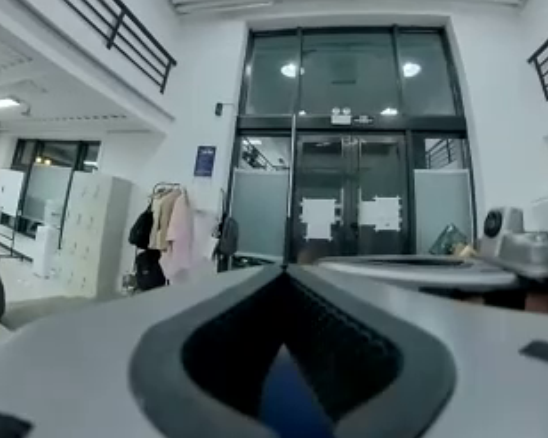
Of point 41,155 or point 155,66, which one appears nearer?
point 155,66

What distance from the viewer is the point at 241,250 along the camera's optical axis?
388.4cm

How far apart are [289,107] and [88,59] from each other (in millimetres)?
2799

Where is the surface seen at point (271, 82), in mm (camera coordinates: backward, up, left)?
(-3920, 2159, 53)

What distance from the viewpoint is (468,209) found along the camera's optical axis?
331.9 centimetres

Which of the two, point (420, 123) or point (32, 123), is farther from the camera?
point (32, 123)

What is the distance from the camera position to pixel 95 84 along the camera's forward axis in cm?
238.7

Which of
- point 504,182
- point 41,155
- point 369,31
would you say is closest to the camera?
point 504,182

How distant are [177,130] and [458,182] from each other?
421.1cm

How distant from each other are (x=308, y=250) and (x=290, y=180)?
976mm

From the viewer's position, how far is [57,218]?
391.2 cm

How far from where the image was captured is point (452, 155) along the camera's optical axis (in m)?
3.41

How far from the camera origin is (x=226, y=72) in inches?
146.25

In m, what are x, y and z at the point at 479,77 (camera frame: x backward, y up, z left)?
(-2.979, 1.890, -3.070)

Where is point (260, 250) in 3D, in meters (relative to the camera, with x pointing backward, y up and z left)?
(-3.828, -0.433, 0.184)

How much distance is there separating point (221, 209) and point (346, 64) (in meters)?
2.95

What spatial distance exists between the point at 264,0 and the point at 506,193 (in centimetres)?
462.6

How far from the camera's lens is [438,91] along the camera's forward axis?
3.43m

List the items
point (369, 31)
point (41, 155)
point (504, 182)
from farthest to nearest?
1. point (41, 155)
2. point (369, 31)
3. point (504, 182)

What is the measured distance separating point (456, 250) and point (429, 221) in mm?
774

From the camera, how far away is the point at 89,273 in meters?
3.46

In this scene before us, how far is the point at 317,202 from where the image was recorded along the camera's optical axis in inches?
145.38
